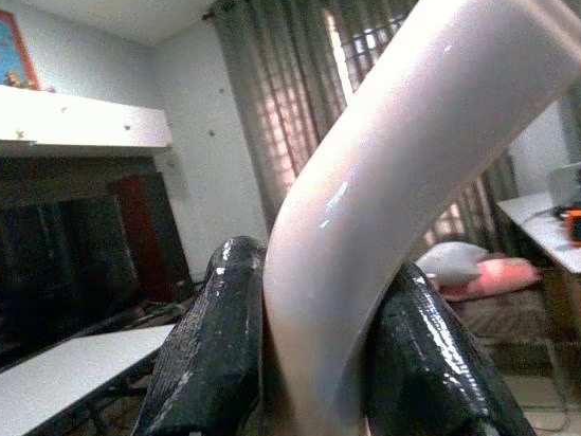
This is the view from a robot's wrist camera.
Please tell me the depth of the spot at (417, 230) as seen from the camera. No need to be exact. 0.07m
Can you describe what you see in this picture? A glossy, curved white object fills the foreground between two shiny black gripper fingers, with a room behind it containing curtains, a bed with pillows and pale tabletops.
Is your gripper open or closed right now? Partly open, around a white object.
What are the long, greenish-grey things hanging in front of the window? They are curtains.
How far from the camera would you say the spot at (419, 196) is? No need to be exact. 0.06m
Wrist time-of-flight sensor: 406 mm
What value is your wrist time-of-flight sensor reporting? My wrist time-of-flight sensor is reporting 406 mm.
Tell me how far into the scene the spot at (401, 140) sits, measured from the camera. No need to be exact. 0.06m
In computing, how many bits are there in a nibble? Four bits.
Camera-to-curved white handle at (391, 189) range? No need to be exact. 0.06m
